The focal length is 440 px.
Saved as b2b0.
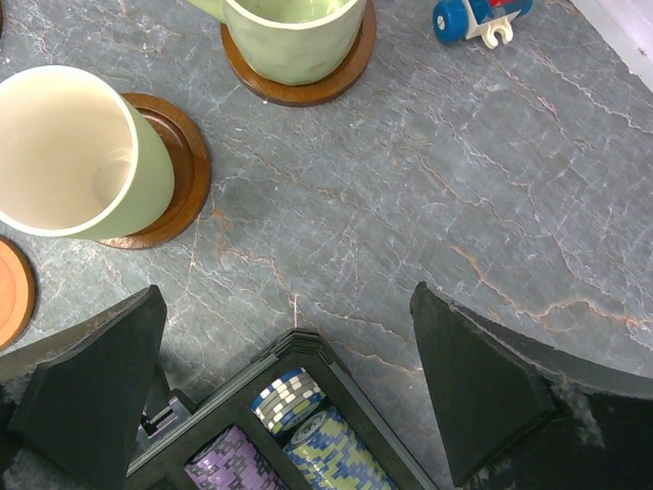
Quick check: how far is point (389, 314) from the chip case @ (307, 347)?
Somewhere around 7.9 centimetres.
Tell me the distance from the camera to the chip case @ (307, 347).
About 26.2 centimetres from the camera.
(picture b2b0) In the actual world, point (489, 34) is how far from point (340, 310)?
It's about 21.4 centimetres.
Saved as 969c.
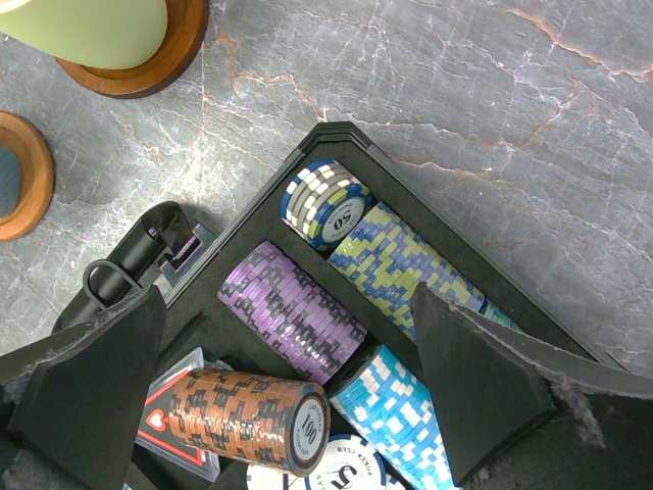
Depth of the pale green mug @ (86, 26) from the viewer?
The camera is 19.8 centimetres from the pale green mug @ (86, 26).
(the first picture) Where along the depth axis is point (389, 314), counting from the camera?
It's about 31.8 centimetres away.
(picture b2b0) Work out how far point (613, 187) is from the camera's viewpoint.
Depth: 33.3 centimetres.
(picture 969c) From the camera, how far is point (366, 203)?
Depth: 22.7 centimetres.
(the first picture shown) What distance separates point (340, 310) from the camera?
31.5 centimetres or so.
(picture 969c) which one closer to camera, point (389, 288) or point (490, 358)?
It's point (490, 358).
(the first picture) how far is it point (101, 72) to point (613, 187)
Around 38.0 centimetres.
